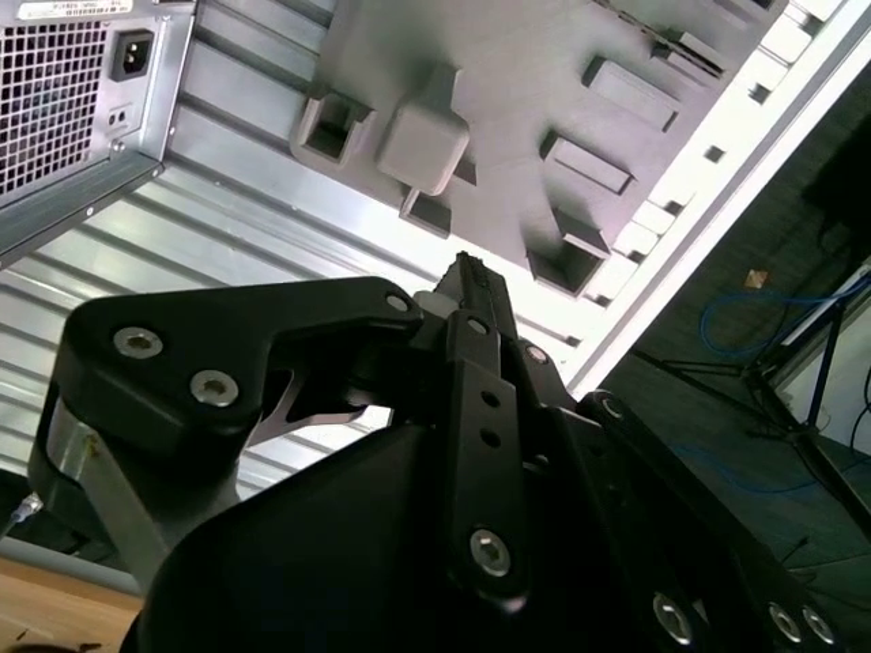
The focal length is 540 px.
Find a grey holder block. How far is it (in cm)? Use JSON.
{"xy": [331, 129], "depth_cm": 31.8}
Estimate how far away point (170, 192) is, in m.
0.36
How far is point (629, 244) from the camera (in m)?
0.37
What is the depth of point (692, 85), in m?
0.31
